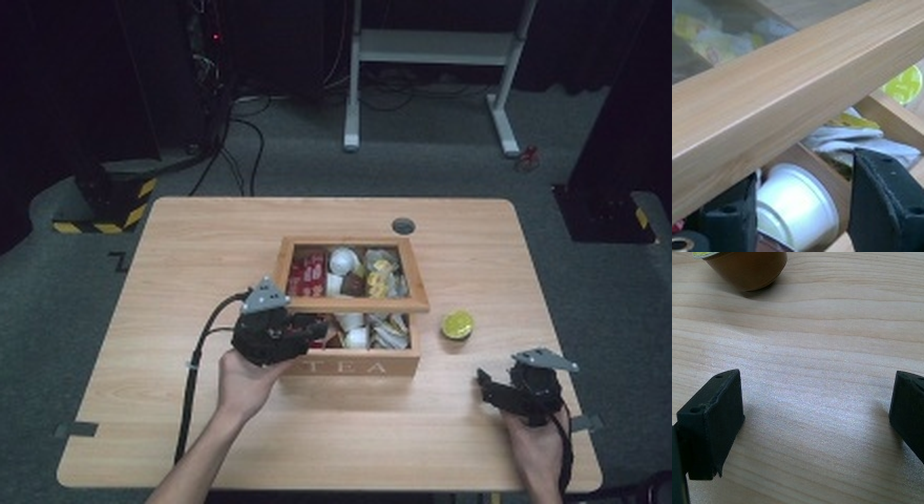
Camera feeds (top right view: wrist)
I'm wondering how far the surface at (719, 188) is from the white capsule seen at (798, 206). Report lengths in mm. about 125 millimeters
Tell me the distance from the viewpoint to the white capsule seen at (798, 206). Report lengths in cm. about 20 centimeters
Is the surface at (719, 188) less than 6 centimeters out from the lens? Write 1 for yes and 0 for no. 0
